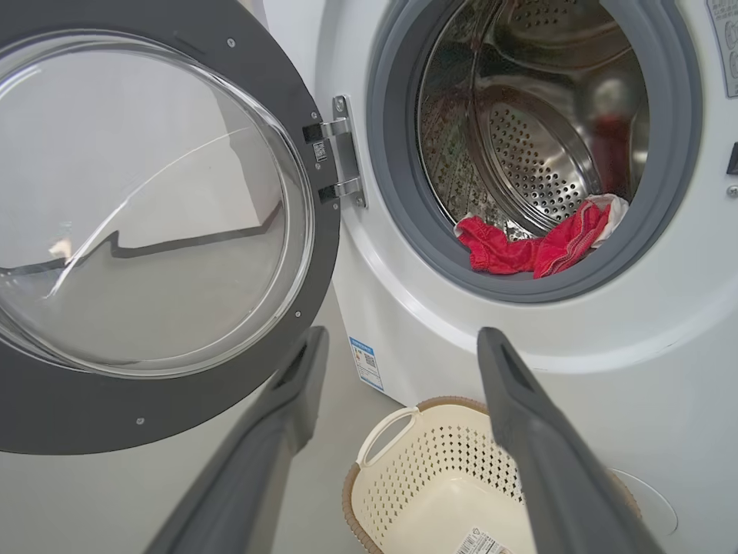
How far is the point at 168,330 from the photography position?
412 mm

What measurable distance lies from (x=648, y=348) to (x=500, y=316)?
0.153 metres

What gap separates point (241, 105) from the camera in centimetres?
40.2

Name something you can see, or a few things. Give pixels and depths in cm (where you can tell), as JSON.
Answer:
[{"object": "grey rubber ring", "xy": [399, 193]}, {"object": "blue sticker", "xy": [364, 362], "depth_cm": 69.0}, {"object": "door hinge", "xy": [341, 162], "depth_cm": 48.7}]

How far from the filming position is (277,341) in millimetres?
485

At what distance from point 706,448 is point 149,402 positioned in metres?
0.524

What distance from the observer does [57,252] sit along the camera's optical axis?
1.103 feet

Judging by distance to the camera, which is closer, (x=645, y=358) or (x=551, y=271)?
(x=645, y=358)

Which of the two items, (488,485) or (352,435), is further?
(352,435)

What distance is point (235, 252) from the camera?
444mm

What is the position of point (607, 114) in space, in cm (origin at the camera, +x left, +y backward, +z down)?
(-38.1, -57.1, -26.0)

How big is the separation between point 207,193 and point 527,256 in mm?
366

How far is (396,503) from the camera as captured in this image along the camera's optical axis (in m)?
0.488

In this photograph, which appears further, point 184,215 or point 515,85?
point 515,85

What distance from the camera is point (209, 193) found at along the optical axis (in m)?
0.409

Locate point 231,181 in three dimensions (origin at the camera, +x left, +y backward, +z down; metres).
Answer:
(0.151, -0.418, -0.105)

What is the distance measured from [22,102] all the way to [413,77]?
0.363 meters

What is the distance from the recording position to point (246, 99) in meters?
0.399
